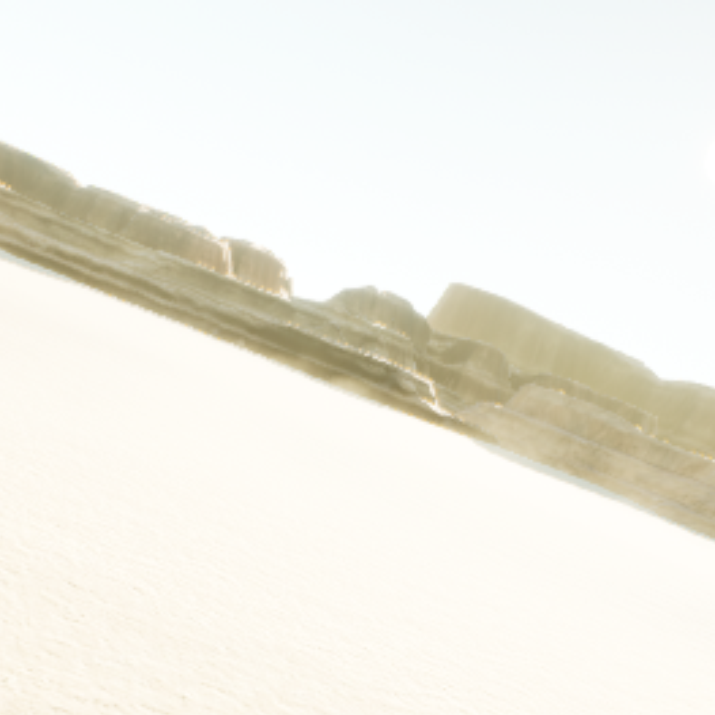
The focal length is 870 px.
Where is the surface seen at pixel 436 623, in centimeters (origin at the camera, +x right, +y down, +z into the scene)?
(123, 418, 1292)

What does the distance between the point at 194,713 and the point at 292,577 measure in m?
5.59

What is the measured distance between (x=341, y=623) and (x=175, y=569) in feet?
7.49

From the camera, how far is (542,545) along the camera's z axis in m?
28.6

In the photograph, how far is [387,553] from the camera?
672 inches

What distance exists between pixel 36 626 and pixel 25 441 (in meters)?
7.90

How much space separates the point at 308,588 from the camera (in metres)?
12.2

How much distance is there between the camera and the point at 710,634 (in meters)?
22.8

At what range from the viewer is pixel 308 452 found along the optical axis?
29282mm

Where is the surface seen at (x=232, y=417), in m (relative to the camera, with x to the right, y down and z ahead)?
(-4.43, 2.39, 31.13)

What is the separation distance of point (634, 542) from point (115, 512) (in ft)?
129

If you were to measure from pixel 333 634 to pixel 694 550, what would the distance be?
186 feet

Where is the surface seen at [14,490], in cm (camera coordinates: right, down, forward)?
(-463, 188, 1167)

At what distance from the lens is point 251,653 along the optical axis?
8.79 metres

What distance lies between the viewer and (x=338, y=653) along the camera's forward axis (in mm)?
9822

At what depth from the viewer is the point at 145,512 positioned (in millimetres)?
13118

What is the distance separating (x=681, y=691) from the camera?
1454 centimetres

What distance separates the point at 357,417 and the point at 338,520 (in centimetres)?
4402
